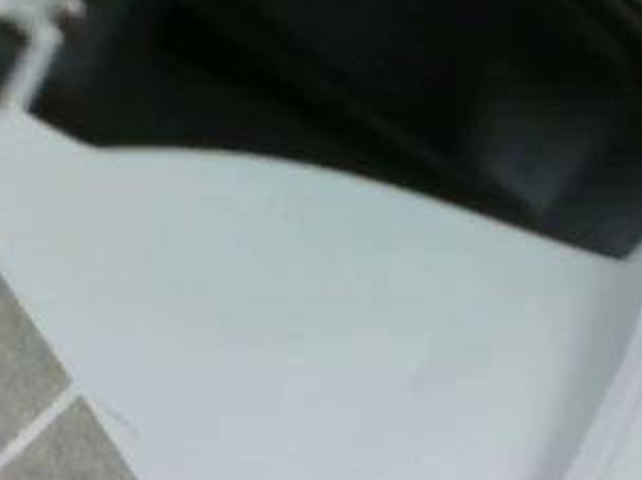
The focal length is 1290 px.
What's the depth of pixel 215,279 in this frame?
Roughly 25.1 centimetres
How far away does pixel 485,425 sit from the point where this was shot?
Roughly 21.9 centimetres
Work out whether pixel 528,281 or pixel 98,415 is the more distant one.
Pixel 98,415
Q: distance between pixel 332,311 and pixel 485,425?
Roughly 3.6 centimetres
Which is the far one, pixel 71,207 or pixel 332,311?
Pixel 71,207
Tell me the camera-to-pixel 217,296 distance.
Roughly 25.0 centimetres
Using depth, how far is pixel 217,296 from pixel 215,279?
Roughly 0.4 centimetres
